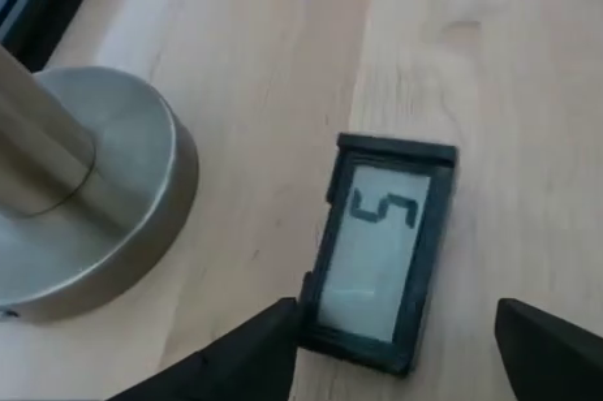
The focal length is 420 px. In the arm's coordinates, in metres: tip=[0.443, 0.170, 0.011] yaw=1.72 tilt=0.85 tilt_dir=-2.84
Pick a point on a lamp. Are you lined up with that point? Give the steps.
Lamp: at (26, 195)
Spot straight below the gripper: (395, 312)
Gap right in the image: about -0.108 m
Gap up in the image: about 0.036 m
Image right, in the arm's axes = (cos(yaw), sin(yaw)) = (cos(1.72), sin(1.72)) = (-0.149, 0.989)
Image up, in the arm's axes = (-sin(yaw), cos(yaw)) = (-0.989, -0.149)
Move = gap right * image right + gap up * image up = -0.108 * (-0.149, 0.989) + 0.036 * (-0.989, -0.149) = (-0.020, -0.112) m
New position = tip + move = (0.443, 0.170) + (-0.020, -0.112) = (0.423, 0.058) m
Distance to move = sqrt((-0.020)^2 + (-0.112)^2) = 0.114 m
Lined up (within 0.02 m)? 0.114 >= 0.02, so no
